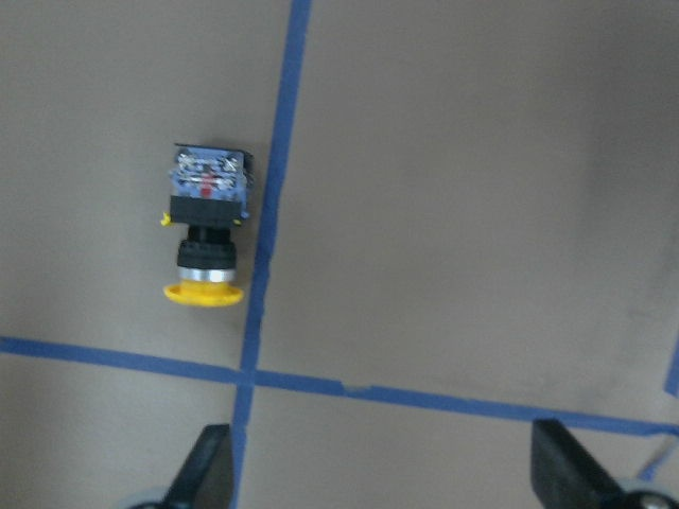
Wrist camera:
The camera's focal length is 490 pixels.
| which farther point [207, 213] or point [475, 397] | Point [475, 397] |
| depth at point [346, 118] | 25 cm |
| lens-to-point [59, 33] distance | 25 cm |
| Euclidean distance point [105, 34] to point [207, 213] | 11 cm |
